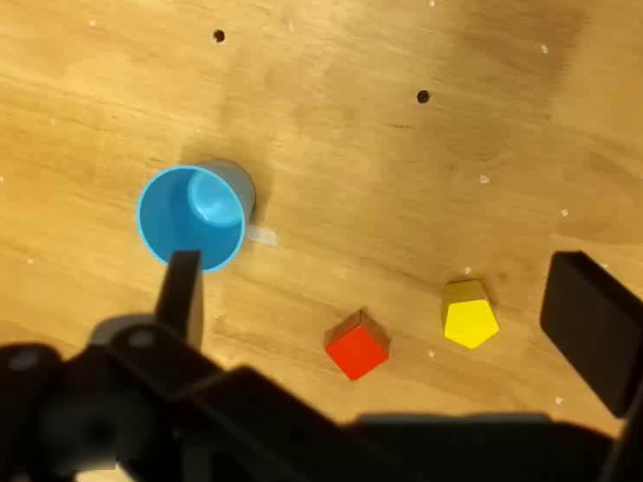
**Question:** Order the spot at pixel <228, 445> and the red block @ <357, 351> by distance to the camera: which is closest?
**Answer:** the spot at pixel <228, 445>

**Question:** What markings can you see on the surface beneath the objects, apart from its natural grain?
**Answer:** There are two small dark round holes and a scattering of small pale specks.

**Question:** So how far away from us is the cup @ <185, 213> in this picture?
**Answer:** 495 mm

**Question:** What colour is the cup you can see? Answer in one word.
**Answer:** Blue

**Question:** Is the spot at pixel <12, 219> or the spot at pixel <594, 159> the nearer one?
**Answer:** the spot at pixel <594, 159>

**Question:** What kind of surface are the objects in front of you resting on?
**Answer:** They are resting on a flat wooden surface.

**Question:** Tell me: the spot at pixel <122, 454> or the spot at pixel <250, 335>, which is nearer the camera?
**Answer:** the spot at pixel <122, 454>

